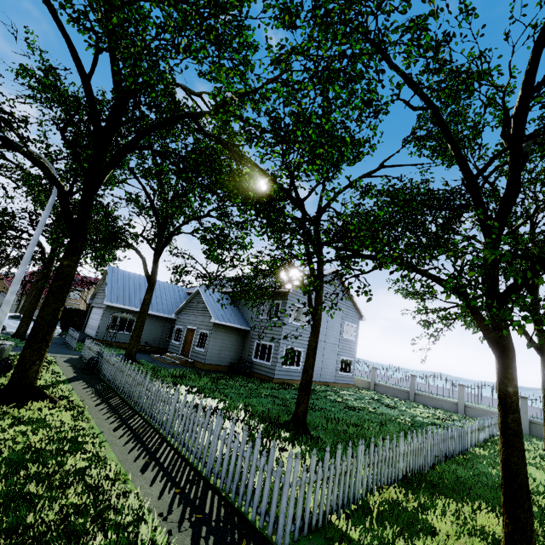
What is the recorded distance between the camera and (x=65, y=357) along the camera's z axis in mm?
14562

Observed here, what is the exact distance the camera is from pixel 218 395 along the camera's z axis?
11164 mm

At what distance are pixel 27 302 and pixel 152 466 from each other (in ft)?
115

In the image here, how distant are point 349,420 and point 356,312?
48.9 ft

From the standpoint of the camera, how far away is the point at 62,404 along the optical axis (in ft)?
24.8

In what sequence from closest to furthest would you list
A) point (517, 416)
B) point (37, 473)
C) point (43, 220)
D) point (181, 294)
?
point (37, 473) < point (517, 416) < point (43, 220) < point (181, 294)

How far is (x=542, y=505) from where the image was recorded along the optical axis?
6.70 metres

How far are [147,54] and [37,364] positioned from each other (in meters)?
9.39

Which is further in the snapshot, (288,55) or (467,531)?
(288,55)

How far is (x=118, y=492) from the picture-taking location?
4.18 meters

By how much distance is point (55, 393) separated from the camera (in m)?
8.23

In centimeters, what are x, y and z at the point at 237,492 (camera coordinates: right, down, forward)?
(-60, 376, 465)

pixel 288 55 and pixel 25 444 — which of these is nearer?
pixel 25 444

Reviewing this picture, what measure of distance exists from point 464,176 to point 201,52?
6.40 m

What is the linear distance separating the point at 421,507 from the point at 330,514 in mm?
2265

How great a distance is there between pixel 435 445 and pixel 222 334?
46.8ft

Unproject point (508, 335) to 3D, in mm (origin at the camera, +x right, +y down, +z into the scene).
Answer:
(4549, 1221, 5246)

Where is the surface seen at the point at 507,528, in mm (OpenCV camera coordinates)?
(3821, 4152, 4422)

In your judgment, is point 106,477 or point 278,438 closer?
point 106,477

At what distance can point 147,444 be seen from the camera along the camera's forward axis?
6078mm

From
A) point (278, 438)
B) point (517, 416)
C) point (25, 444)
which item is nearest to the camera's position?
point (517, 416)

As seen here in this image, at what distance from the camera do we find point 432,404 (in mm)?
20875

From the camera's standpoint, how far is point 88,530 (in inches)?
131
